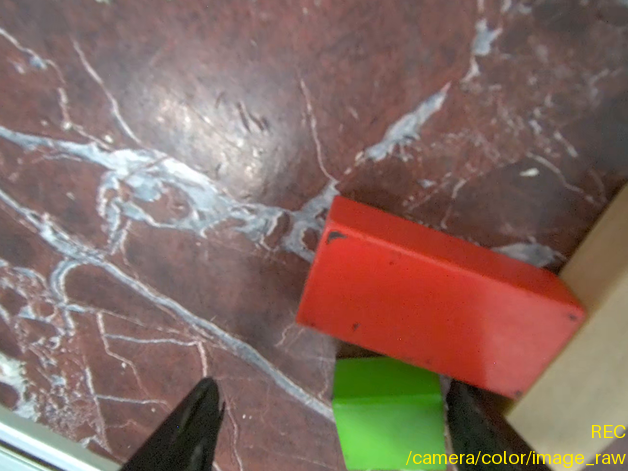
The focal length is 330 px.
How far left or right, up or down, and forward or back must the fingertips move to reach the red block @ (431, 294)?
2.2 centimetres to the right / 3.8 centimetres up / 0.4 centimetres back

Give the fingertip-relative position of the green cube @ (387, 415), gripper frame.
1.5 centimetres to the right / 0.3 centimetres down / 0.4 centimetres back

